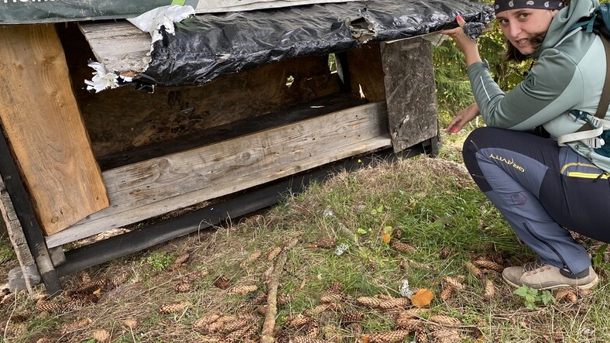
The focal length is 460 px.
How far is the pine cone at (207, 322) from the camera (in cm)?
268.4
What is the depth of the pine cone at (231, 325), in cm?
262.5
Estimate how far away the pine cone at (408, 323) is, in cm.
247.3
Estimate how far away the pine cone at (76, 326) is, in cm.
284.4
